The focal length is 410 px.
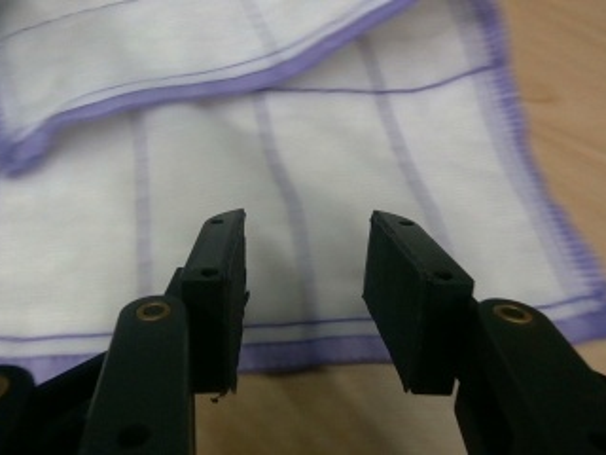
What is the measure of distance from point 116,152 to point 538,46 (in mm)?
174

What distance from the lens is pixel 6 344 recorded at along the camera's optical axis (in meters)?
0.102

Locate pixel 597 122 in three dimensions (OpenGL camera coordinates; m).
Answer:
(0.110, 0.040, -0.165)

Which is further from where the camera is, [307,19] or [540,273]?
[307,19]

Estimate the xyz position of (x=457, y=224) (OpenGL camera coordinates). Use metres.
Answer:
(0.049, 0.001, -0.137)

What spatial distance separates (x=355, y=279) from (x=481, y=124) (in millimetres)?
80

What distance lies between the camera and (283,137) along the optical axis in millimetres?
142

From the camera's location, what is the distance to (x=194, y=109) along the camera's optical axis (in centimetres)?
14.2

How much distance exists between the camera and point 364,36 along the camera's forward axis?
169 millimetres

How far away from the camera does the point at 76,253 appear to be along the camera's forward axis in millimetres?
115

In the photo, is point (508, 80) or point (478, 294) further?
point (508, 80)

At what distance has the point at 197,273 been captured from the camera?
0.231 ft

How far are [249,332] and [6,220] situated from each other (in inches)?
3.17

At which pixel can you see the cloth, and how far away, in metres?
(150,124), 0.137 metres

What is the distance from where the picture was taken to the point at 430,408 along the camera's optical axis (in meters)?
0.112

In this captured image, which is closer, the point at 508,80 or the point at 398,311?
the point at 398,311

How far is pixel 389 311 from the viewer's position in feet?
0.283
